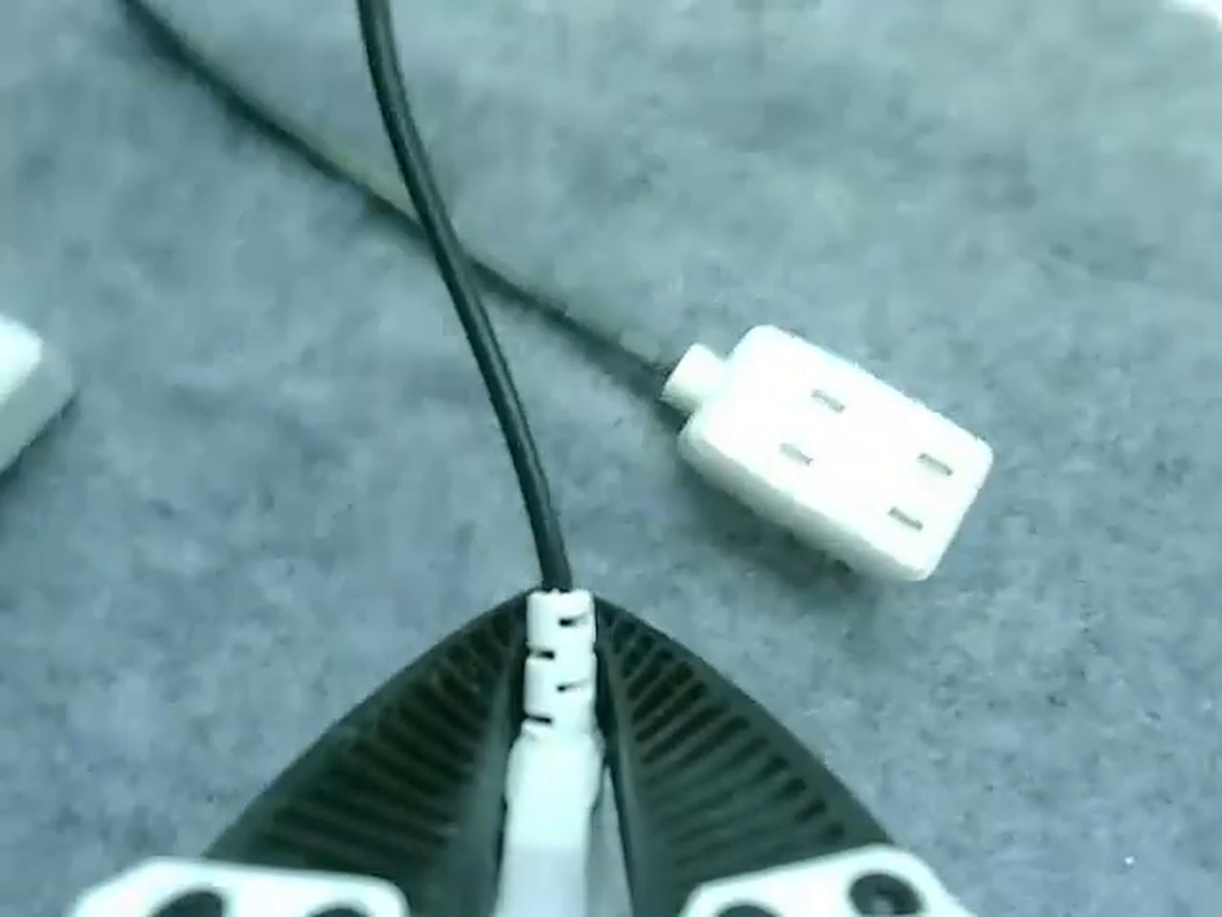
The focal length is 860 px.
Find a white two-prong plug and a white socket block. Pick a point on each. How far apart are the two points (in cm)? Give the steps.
White two-prong plug: pixel (556, 677), depth ≈ 11.2 cm
White socket block: pixel (831, 449), depth ≈ 15.0 cm
Offset in the image plane ≈ 5.4 cm
Depth offset = 15.0 - 11.2 = 3.8 cm
Straight-line distance = √(offset in the image plane² + depth offset²) = √(5.4² + 3.8²) = 6.6 cm
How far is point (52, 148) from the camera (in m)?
0.156
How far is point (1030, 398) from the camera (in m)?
0.179
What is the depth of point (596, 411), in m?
0.164
